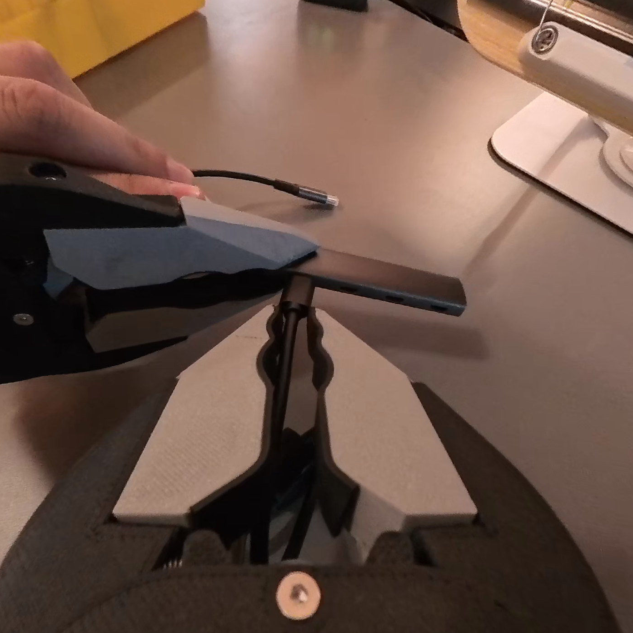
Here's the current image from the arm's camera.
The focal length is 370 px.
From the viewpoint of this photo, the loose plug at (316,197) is 258 mm away.
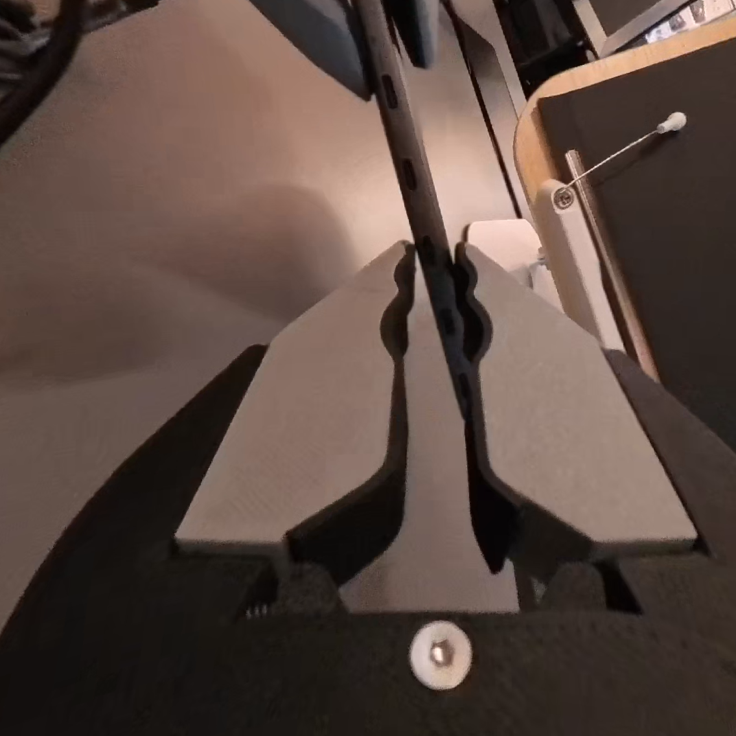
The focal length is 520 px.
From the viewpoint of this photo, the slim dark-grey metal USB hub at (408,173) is 132 mm away.
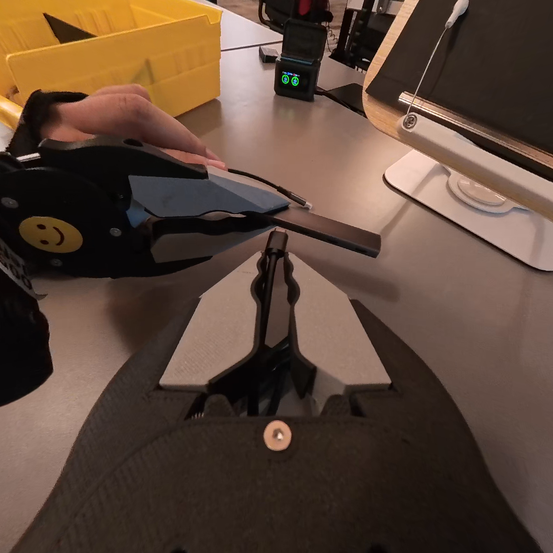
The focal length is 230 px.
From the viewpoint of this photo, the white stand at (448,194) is 313 mm away.
